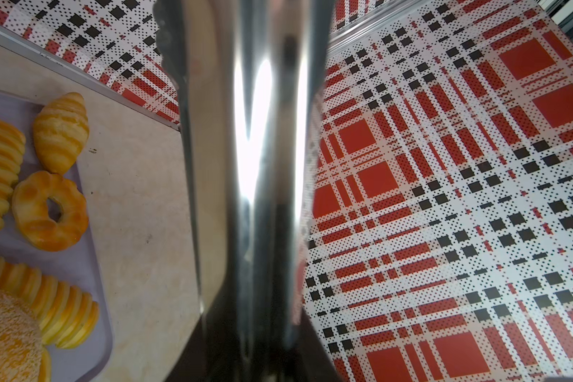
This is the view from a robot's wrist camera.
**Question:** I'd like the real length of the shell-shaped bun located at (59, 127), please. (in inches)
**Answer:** roughly 4.2 inches

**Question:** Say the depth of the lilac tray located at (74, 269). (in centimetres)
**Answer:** roughly 34.6 centimetres

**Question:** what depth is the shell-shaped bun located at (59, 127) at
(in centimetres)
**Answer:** roughly 35.6 centimetres

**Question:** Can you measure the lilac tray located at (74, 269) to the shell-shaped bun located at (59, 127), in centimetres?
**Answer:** roughly 19.4 centimetres

